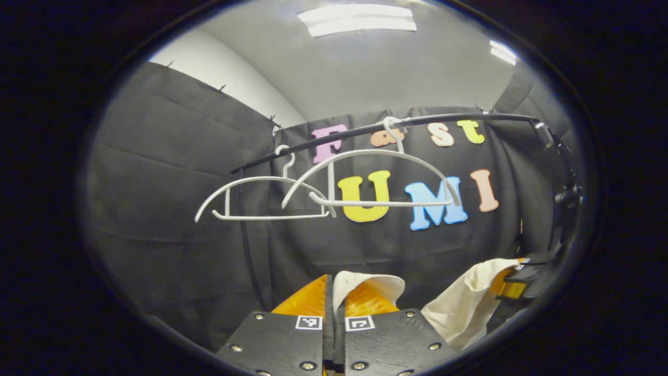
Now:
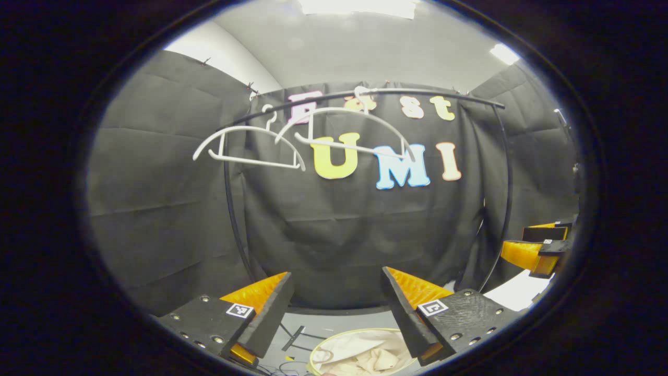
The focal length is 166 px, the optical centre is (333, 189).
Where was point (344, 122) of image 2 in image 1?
[373, 159]
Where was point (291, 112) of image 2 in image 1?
[316, 150]
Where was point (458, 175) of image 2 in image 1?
[495, 205]
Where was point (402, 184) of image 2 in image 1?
[438, 222]
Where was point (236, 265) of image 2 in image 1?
[255, 303]
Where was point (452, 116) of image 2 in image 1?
[481, 138]
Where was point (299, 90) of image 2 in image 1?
[322, 124]
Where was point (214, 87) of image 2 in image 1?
[235, 120]
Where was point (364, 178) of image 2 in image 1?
[396, 220]
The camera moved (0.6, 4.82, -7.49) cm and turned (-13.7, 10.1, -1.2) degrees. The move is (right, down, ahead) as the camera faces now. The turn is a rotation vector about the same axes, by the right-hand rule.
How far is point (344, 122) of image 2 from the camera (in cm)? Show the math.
Same point in image 1: (373, 159)
Lens distortion: too large to triangulate
Depth by eye ≈ 109.5 cm
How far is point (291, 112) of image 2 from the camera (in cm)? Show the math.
Same point in image 1: (316, 150)
Lens distortion: too large to triangulate
Depth by eye ≈ 119.5 cm
